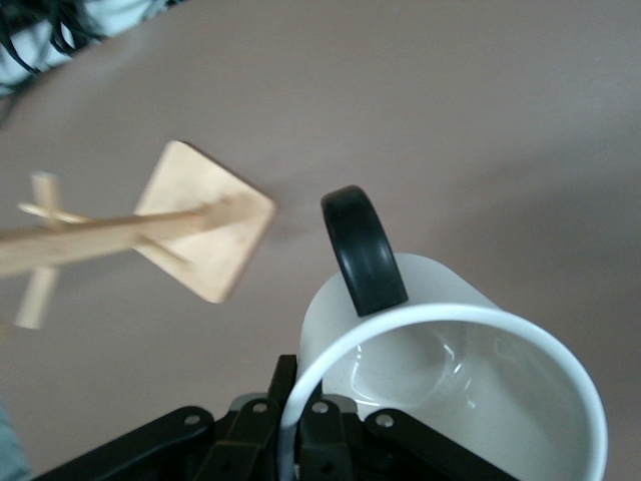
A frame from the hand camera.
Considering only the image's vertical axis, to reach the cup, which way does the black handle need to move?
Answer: down
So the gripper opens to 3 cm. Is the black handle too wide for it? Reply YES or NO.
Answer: NO
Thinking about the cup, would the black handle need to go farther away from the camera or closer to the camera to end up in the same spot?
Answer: farther
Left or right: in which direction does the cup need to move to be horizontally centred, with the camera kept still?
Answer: left
